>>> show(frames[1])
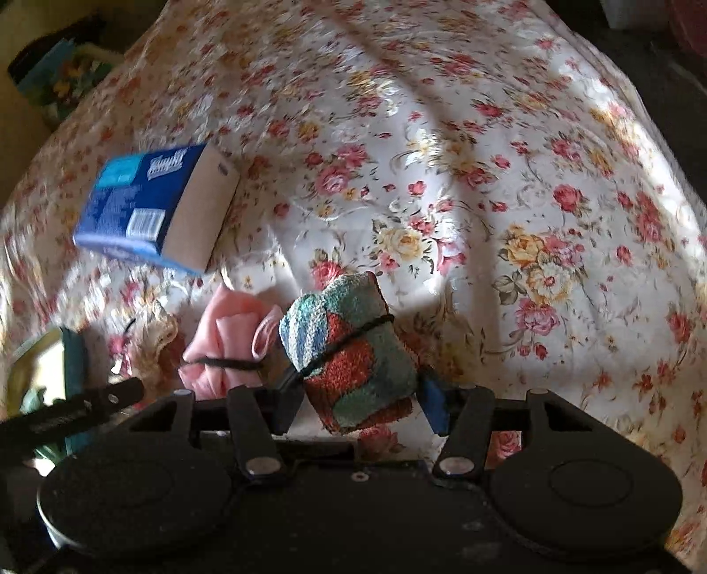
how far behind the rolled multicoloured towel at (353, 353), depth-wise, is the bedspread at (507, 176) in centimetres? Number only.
9.5

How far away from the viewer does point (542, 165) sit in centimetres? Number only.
20.6

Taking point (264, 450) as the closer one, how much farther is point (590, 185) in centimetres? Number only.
13.0

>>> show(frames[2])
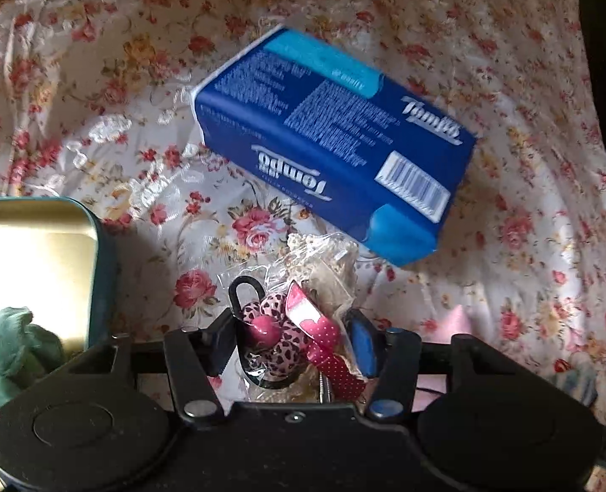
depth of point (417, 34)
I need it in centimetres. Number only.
33.8

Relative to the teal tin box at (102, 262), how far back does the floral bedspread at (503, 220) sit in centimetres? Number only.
8.6

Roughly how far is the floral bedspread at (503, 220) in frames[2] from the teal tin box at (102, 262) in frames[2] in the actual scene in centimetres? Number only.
29.2

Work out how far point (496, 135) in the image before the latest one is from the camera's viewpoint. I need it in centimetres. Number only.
22.7

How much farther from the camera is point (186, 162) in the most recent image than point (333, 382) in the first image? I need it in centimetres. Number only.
8.7

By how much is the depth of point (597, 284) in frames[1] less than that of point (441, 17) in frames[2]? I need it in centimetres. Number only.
20.3

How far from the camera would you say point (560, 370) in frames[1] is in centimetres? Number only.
15.1

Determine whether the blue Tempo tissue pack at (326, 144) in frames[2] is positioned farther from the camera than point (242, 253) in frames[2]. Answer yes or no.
no

